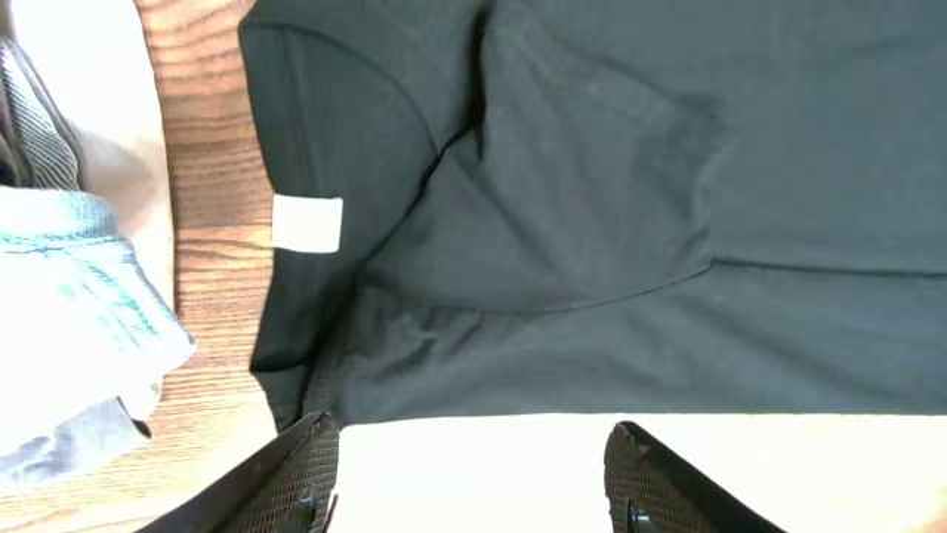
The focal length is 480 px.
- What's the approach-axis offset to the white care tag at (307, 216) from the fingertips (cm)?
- About 15.9 cm.
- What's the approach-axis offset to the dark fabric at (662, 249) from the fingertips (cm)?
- About 18.5 cm.
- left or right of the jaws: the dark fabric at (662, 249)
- Right, I think.
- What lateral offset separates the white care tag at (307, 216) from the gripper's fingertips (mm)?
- Approximately 84 mm left.
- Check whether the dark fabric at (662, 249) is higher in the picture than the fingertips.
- Yes.
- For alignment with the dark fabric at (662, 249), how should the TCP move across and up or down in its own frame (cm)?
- Move the gripper 10.9 cm right and 4.1 cm down.
